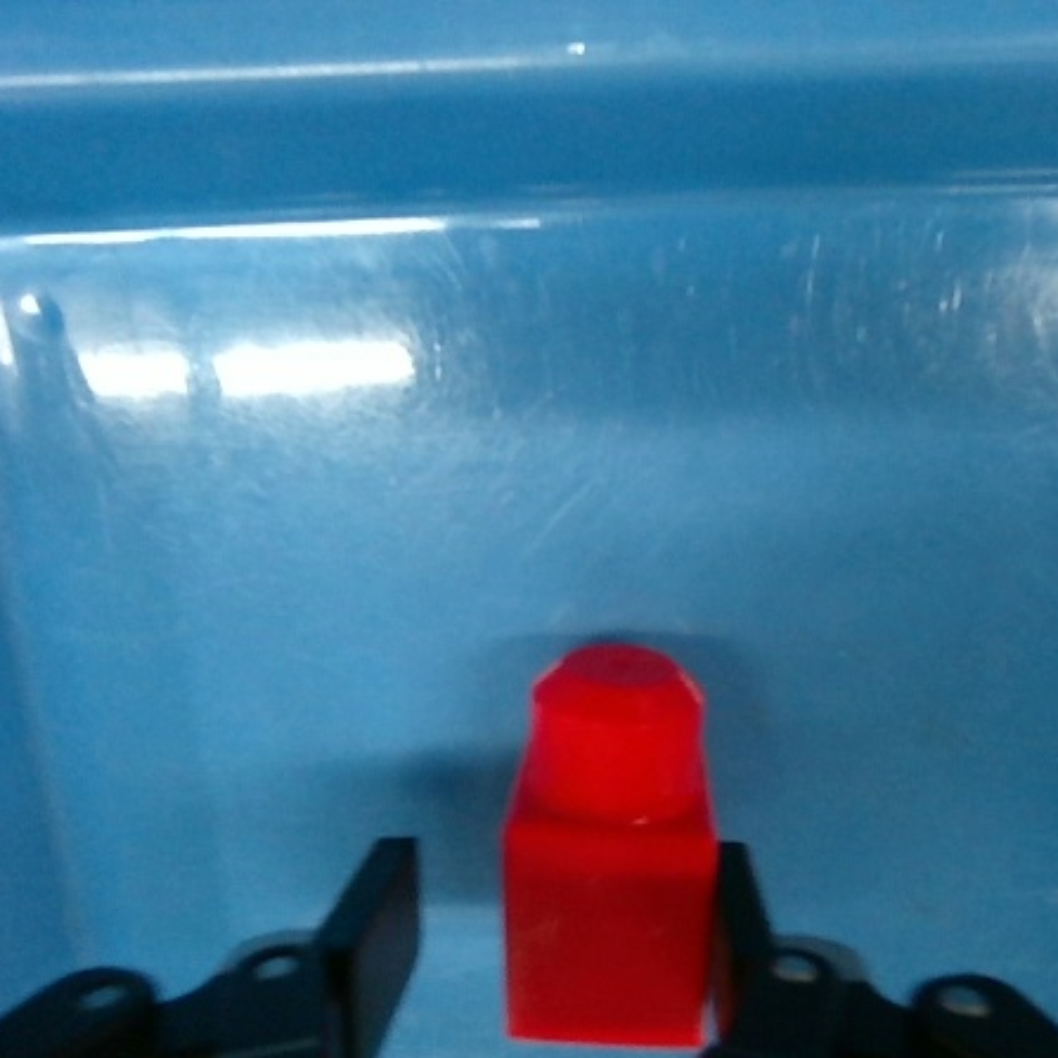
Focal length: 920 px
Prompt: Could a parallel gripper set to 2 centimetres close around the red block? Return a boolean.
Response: False

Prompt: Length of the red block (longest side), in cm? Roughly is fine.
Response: The true length of the red block, not its pixel size, is 6 centimetres.

